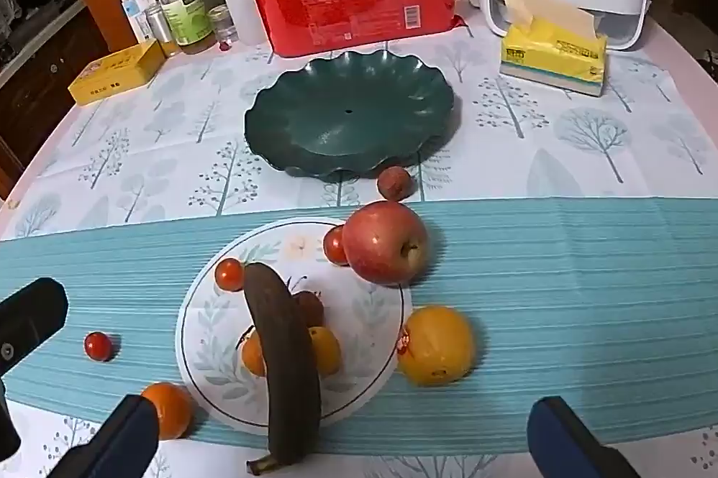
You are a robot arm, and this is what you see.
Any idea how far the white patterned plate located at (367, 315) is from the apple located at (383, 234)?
0.070 metres
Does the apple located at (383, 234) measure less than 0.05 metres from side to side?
No
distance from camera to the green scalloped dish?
0.491 metres
